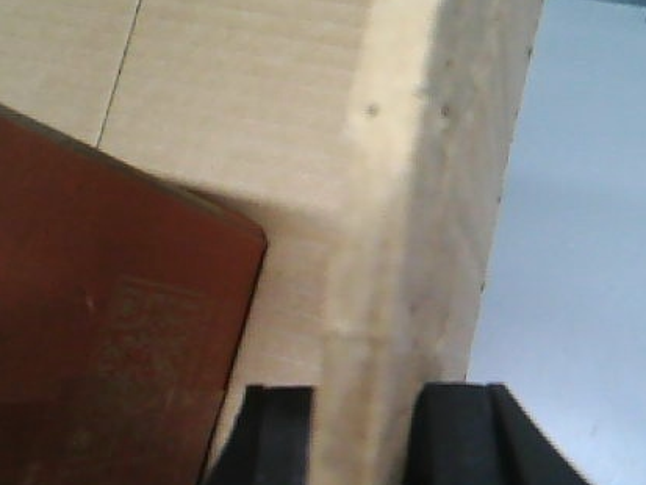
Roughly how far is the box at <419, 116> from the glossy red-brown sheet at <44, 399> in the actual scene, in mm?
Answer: ~191 millimeters
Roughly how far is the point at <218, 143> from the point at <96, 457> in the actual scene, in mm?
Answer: ~118 millimeters
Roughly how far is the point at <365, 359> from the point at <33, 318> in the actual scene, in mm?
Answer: ~171 millimeters
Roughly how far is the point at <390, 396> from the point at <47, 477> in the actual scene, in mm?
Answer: ~195 millimeters
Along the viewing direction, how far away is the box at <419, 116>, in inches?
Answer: ~3.3 inches
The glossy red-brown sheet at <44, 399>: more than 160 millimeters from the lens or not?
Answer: Yes
